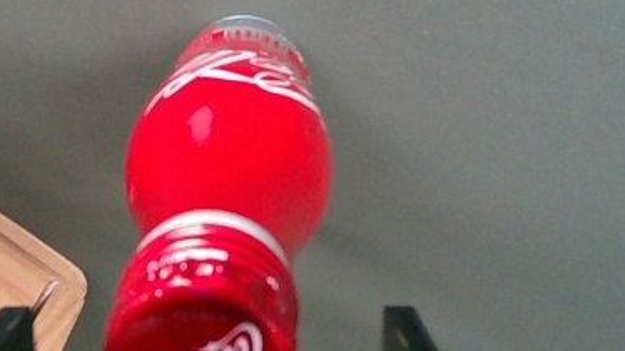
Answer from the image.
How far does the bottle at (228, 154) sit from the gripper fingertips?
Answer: 1.9 inches
